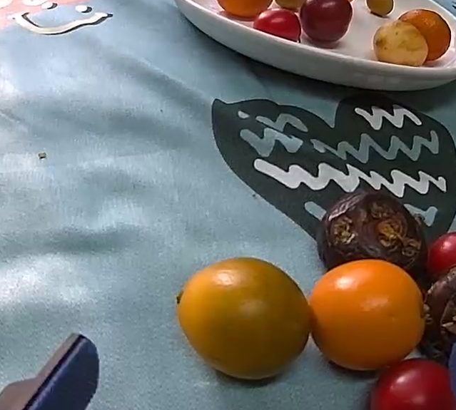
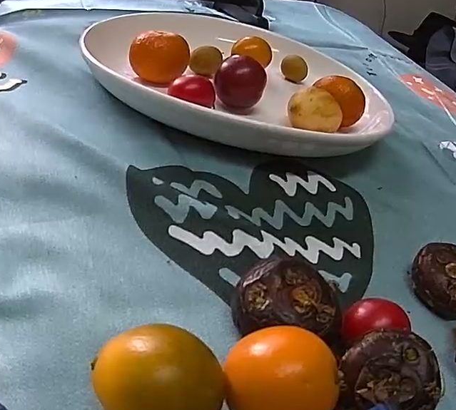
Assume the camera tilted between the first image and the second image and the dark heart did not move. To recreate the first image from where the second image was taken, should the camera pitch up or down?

down

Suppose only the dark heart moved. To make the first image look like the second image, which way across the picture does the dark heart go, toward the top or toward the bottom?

toward the bottom

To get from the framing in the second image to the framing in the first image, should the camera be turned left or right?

left

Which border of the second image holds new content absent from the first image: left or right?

right

